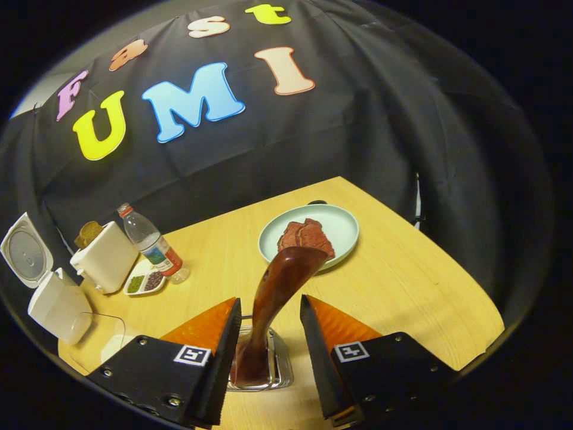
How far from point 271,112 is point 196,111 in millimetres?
272

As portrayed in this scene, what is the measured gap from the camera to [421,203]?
0.617m

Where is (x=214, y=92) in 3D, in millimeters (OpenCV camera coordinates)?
(-244, -504, 529)

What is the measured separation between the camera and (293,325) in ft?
0.746

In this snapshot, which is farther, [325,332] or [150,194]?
[150,194]

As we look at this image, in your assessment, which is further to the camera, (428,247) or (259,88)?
(259,88)

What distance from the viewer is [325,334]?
0.290ft

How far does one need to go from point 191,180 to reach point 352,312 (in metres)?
0.682

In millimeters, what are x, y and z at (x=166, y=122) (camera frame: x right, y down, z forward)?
(-430, -397, 535)

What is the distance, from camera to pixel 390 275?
0.254 metres

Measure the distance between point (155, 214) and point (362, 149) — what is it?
887mm

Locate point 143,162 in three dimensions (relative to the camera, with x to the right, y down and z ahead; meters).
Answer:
(-0.545, -0.238, 0.571)

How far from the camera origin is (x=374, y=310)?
213 millimetres

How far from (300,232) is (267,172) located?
15.30 inches

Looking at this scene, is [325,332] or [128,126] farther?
[128,126]

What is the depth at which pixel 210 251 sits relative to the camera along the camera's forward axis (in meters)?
0.456

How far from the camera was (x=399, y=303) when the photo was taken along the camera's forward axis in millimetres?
206

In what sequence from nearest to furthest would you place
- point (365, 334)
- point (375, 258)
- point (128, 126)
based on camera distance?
point (365, 334), point (375, 258), point (128, 126)

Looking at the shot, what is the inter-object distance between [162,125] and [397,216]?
0.809m

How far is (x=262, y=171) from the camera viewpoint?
0.685 m

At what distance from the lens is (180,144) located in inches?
22.99

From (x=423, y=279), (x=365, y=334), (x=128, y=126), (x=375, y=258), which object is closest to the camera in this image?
(x=365, y=334)

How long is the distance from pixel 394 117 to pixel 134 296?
1037mm
